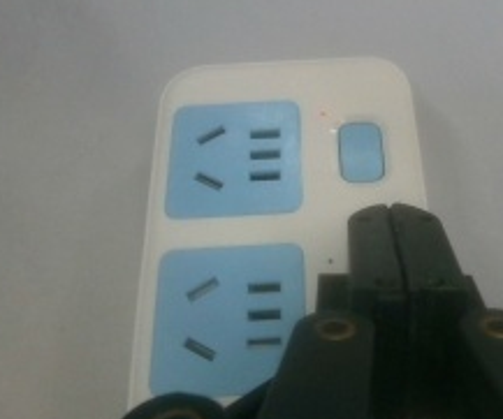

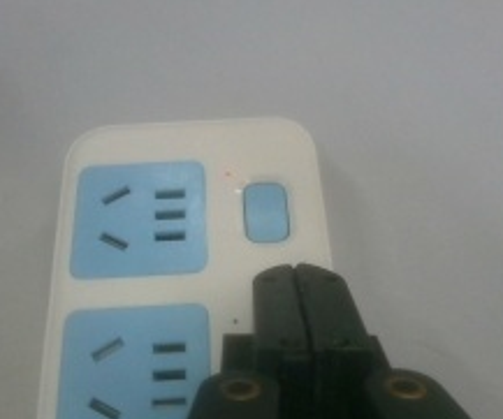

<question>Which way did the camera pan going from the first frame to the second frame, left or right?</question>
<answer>Right.</answer>
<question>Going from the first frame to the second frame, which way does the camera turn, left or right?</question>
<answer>Right.</answer>
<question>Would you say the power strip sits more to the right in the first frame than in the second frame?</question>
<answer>Yes.</answer>
